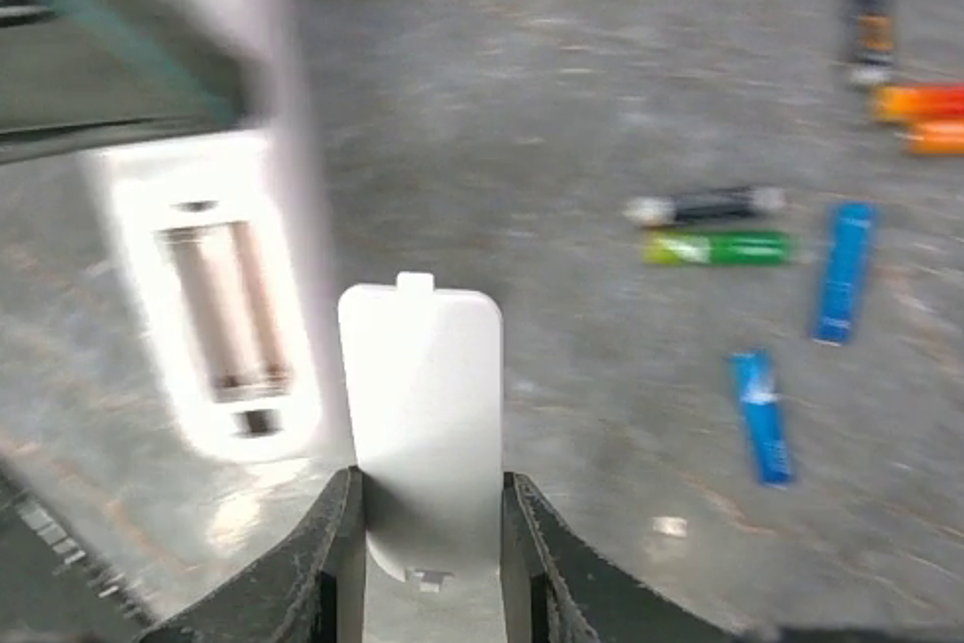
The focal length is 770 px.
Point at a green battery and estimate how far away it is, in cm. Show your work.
Location: (734, 246)
Opposite edges: (646, 247), (789, 247)
Apparent size = 789 - 646 = 143 px
True size ≈ 4.3 cm
Distance from the camera = focal length * true size / apparent size = 770 * 4.3 / 143 = 23.2 cm
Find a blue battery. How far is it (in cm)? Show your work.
Location: (852, 221)
Opposite edges: (834, 342), (855, 202)
Apparent size = sqrt((855 - 834)^2 + (342 - 202)^2) = 142 px
True size ≈ 4.3 cm
Distance from the camera = focal length * true size / apparent size = 770 * 4.3 / 142 = 23.3 cm
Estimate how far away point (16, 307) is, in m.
0.296
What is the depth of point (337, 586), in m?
0.093
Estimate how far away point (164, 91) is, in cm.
13.9
